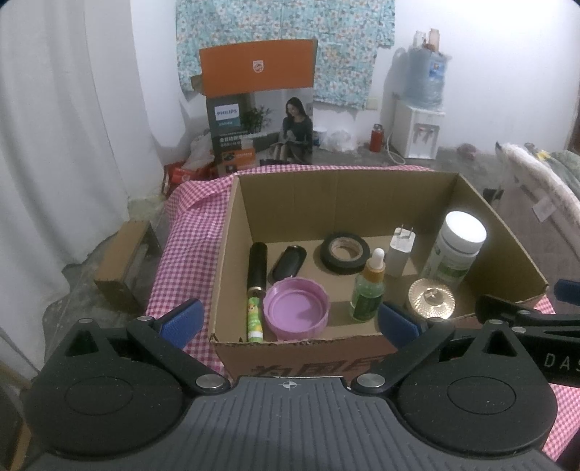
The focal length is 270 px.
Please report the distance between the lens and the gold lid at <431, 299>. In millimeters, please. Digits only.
250

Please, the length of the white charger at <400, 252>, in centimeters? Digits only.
6.2

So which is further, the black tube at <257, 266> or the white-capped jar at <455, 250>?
black tube

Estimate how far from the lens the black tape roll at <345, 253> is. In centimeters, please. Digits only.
35.8

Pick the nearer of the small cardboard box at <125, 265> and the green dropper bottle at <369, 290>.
green dropper bottle

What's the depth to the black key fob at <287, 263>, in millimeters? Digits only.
336

